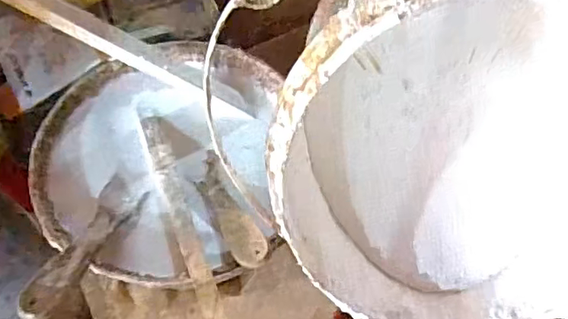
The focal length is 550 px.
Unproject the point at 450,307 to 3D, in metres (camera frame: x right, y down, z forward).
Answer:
(0.132, 0.117, 0.426)

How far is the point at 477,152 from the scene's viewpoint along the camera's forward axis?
0.47 metres

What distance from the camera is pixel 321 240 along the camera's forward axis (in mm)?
424

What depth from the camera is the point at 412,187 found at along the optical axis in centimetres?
46.2

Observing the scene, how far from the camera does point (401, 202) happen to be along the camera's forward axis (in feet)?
1.50

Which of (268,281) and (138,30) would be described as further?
(138,30)

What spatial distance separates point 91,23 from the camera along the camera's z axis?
57.4cm

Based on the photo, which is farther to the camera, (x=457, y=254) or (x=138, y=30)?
(x=138, y=30)

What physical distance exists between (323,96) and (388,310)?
0.656ft

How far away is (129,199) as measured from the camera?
54.3 cm

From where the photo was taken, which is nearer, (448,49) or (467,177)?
(467,177)

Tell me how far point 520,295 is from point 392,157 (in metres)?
0.15

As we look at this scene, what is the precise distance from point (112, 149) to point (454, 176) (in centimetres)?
34.2

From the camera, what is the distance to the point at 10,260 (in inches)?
29.55

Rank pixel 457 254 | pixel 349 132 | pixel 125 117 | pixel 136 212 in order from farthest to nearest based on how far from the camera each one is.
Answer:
pixel 125 117, pixel 136 212, pixel 349 132, pixel 457 254

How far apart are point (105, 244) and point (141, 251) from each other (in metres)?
0.03

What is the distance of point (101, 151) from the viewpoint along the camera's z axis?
576mm

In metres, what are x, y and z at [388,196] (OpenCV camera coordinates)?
(0.088, 0.031, 0.460)

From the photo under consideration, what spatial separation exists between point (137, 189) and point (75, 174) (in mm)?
65

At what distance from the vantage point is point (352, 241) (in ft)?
1.48

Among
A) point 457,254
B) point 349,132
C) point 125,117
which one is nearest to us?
point 457,254

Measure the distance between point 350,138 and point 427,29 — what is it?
155mm

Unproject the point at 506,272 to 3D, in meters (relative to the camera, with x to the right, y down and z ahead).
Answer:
(0.180, 0.091, 0.434)
